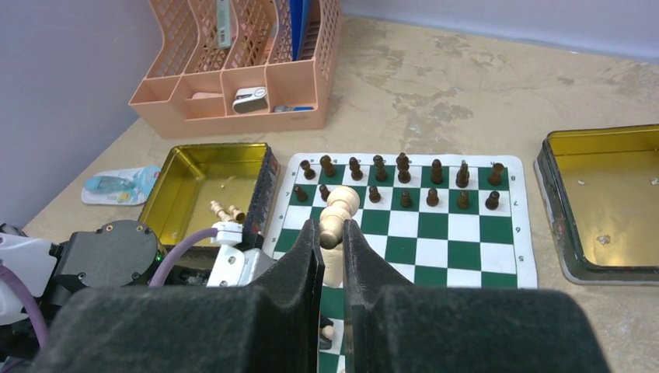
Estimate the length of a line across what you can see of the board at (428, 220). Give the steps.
Real size ≈ 33.4 cm
Edges: (271, 217), (528, 222)
Size in the image = √((528 − 271)² + (222 − 217)²) = 257 px
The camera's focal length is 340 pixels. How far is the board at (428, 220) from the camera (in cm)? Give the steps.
Depth = focal length × real size ÷ size in the image = 340 × 33.4 ÷ 257 = 44.2 cm
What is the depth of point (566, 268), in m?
0.356
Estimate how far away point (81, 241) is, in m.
0.255
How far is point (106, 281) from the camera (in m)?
0.241
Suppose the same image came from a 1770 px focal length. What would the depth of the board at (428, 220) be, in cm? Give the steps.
Depth = focal length × real size ÷ size in the image = 1770 × 33.4 ÷ 257 = 230.0 cm
